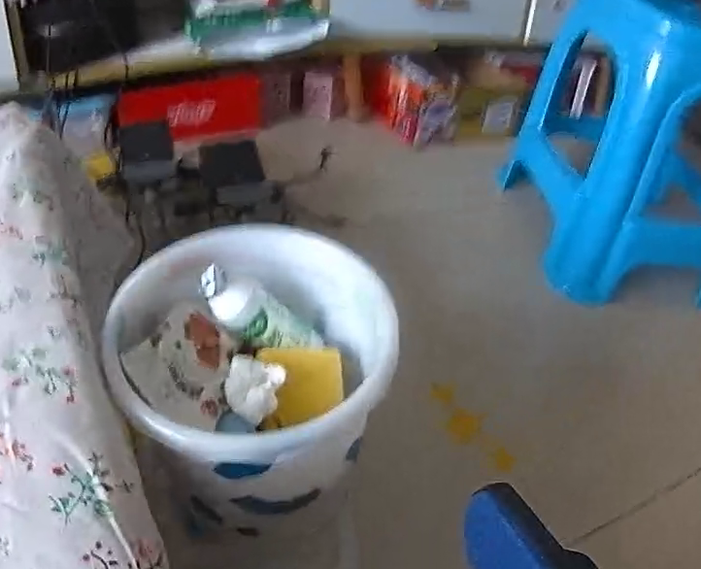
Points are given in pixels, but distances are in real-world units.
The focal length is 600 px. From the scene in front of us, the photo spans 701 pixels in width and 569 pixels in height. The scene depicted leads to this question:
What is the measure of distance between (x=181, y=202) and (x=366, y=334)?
22.09 inches

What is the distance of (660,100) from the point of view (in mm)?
748

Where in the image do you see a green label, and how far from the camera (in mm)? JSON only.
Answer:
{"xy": [265, 321], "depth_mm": 425}

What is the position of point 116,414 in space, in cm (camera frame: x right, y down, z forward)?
(-12.8, 7.2, 30.7)

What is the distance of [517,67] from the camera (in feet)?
4.393

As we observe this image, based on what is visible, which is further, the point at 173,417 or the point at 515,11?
the point at 515,11

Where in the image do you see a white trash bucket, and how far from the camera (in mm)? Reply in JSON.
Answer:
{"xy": [367, 308], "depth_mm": 412}

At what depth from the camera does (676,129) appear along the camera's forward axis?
77.4 cm

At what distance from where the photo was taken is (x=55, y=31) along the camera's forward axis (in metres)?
0.834

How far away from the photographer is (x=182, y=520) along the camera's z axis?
0.434 metres

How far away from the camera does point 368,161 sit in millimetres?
1152

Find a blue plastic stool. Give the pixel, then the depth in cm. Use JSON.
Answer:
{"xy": [649, 123], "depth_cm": 76.9}

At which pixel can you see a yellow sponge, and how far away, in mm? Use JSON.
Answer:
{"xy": [309, 385], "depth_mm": 415}

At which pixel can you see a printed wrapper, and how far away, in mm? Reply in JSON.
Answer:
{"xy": [183, 361], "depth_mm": 391}

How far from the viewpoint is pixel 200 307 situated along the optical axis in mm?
445

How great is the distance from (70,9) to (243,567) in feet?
2.838

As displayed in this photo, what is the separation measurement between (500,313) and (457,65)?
2.130 ft

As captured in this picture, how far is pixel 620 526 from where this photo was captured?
0.632 meters

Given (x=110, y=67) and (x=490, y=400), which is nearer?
(x=490, y=400)

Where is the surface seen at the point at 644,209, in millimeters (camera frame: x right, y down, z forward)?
(463, -119, 849)

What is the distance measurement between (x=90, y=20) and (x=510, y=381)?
84.5cm

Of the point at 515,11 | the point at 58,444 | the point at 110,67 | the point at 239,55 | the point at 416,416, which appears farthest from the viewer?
the point at 515,11
